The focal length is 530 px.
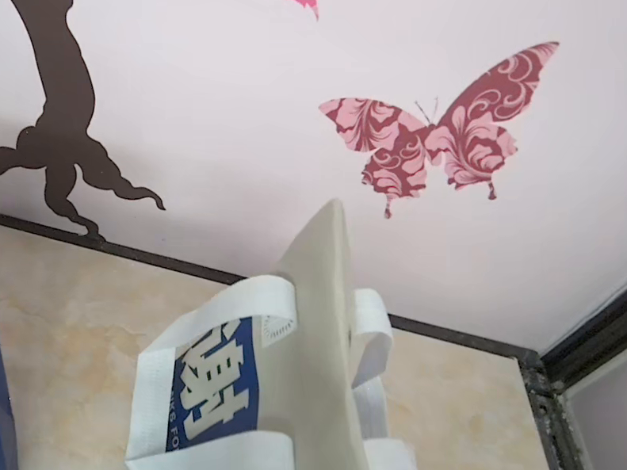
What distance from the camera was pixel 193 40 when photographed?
1.534 ft

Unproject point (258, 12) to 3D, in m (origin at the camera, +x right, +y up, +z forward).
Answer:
(-0.049, 0.171, 0.459)

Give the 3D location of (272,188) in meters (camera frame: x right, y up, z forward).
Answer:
(-0.047, 0.046, 0.573)

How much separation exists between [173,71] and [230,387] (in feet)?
0.939

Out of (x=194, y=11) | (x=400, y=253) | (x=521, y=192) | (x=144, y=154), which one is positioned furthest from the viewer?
(x=400, y=253)

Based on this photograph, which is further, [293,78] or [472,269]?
[472,269]

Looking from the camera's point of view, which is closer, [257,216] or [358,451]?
[358,451]

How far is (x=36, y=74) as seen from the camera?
47.1cm

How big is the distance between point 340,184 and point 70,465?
1.180 feet

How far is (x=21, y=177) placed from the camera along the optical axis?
0.539 metres

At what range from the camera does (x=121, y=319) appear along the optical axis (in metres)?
0.516

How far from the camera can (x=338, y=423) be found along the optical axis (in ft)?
0.788

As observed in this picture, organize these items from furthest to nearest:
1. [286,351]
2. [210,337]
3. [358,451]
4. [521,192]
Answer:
[521,192]
[210,337]
[286,351]
[358,451]

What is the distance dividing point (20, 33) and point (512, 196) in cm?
48.5

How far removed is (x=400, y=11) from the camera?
18.46 inches

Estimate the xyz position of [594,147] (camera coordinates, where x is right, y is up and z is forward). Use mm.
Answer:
(225, 67, 559)

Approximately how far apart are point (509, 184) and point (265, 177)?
22.3cm

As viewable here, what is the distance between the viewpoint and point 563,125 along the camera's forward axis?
0.543m

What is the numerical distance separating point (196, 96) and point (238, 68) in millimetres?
47

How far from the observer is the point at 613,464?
0.664m

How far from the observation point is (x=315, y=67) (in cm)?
49.3

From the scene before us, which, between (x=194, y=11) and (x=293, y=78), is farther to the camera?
(x=293, y=78)

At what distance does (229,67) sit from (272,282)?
243 mm
